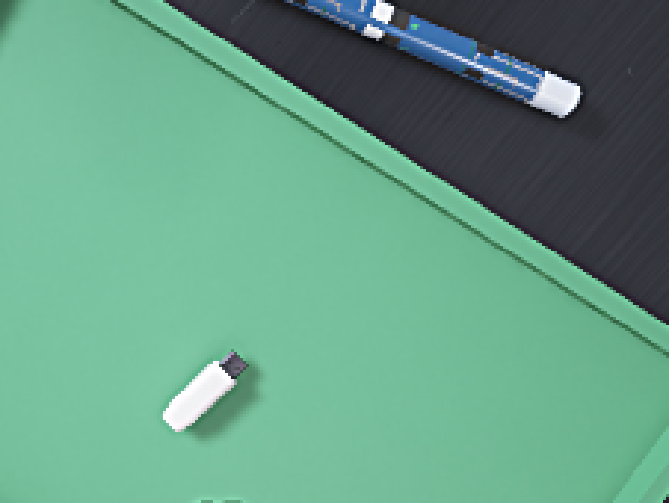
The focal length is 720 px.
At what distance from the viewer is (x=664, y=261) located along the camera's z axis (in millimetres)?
288

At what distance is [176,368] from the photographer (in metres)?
0.26

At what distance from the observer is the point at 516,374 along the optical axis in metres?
0.28

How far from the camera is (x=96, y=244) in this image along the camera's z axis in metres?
0.25

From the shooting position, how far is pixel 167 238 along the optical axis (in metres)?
0.26

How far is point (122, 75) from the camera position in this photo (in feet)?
0.81
